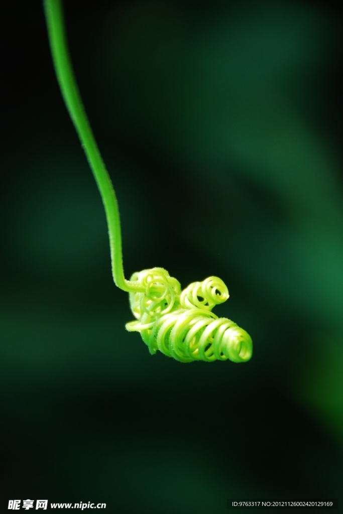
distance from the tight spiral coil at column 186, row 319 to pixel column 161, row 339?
Close to 0.006m.
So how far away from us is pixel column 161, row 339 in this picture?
Looks like 0.119m.
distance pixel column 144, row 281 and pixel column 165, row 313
Just about 0.008m.
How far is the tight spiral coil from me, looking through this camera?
Approximately 0.117m.
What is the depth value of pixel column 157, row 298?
0.122m, roughly.
